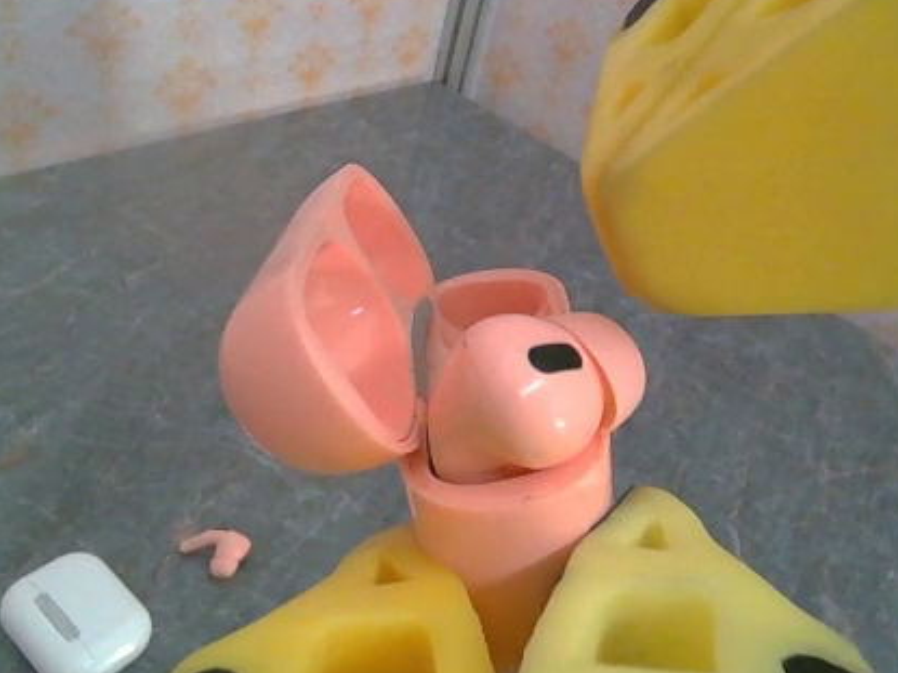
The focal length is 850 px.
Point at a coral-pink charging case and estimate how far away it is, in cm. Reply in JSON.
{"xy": [319, 379], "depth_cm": 7.5}
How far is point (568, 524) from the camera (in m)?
0.080
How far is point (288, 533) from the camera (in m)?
0.436
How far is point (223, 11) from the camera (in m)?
0.725
